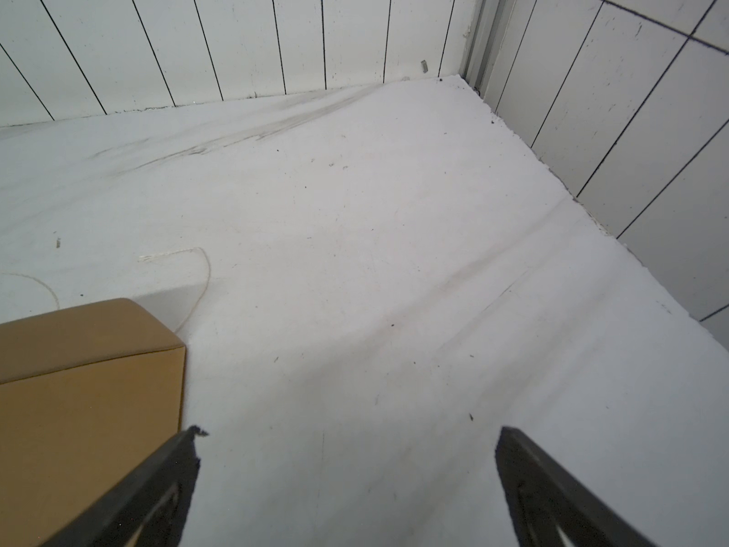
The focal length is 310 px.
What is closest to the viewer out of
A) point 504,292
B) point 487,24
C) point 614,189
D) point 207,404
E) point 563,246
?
point 207,404

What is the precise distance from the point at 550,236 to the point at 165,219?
0.297m

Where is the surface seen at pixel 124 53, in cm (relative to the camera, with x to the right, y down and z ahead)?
(-24.8, -21.2, 29.9)

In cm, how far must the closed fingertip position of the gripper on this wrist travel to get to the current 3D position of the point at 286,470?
6.4

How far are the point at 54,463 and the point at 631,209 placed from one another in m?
0.399

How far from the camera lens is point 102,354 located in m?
0.161

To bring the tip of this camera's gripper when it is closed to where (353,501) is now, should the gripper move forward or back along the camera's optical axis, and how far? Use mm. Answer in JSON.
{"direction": "forward", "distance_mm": 39}

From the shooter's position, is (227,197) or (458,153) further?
(458,153)

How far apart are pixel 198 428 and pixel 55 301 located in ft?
0.431

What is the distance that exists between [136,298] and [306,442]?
139 mm

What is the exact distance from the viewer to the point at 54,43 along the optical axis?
11.09 inches

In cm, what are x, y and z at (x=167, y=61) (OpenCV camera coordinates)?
(-21.0, -21.1, 31.3)

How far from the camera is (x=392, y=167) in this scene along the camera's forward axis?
0.285 metres

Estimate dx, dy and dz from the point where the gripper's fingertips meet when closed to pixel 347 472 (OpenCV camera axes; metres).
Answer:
(-0.003, 0.035, 0.046)

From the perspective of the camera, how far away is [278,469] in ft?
0.456

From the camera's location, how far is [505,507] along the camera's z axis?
0.138 metres

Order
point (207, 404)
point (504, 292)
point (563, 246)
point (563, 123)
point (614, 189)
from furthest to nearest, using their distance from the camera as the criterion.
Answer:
point (563, 123)
point (614, 189)
point (563, 246)
point (504, 292)
point (207, 404)

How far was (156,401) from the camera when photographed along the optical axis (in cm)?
15.1

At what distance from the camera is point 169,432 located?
5.64 inches

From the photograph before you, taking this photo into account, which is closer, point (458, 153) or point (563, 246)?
point (563, 246)

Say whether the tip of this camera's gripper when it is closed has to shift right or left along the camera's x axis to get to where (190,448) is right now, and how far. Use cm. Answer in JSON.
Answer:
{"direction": "left", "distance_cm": 4.6}

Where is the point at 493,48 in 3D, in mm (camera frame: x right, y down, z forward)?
(146, -240, 361)

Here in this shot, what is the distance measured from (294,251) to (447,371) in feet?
0.408

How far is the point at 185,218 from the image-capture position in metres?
0.231

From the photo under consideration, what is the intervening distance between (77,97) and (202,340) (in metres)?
0.339

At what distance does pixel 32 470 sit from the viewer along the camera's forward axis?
0.130 m

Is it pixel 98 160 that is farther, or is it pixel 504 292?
pixel 98 160
